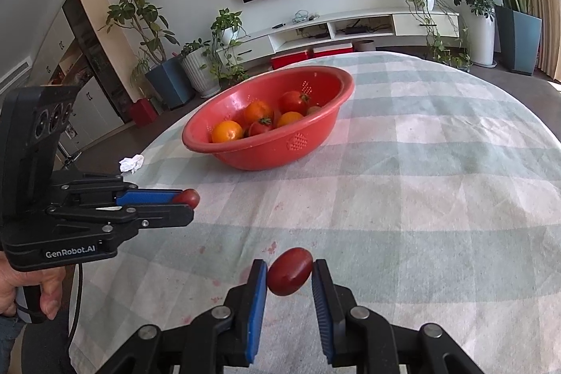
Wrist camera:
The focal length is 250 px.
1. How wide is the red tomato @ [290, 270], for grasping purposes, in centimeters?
1.9 centimeters.
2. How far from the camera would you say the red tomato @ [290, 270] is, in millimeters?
117 millimeters.
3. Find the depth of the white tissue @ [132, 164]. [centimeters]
36.2 centimeters.
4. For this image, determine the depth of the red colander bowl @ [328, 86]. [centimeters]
26.8 centimeters.
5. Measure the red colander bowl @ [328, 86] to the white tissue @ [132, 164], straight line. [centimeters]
34.1 centimeters.
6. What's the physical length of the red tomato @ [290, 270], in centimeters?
2.8 centimeters.
